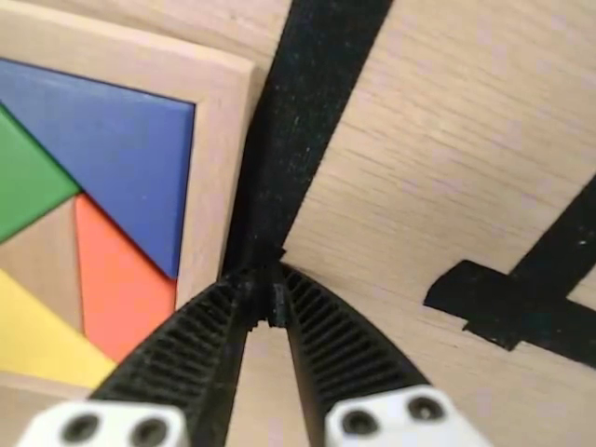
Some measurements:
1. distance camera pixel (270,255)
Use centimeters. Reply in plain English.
Close to 11.6 cm.
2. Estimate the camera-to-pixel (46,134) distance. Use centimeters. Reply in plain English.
Depth: 9.5 cm.
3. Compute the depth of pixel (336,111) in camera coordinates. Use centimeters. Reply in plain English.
I'd estimate 9.5 cm.
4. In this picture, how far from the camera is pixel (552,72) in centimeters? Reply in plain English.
It's about 8.9 cm away.
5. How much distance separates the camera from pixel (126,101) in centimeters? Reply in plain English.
Roughly 9.0 cm.
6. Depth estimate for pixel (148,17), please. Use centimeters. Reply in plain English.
8.8 cm, roughly.
